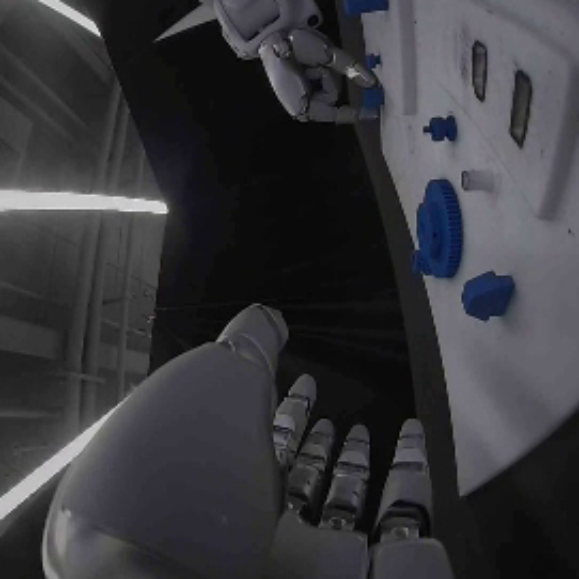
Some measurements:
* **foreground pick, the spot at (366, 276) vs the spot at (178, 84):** The spot at (366, 276).
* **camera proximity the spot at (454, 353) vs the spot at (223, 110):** The spot at (454, 353).
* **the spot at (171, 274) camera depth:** 145.3 centimetres.
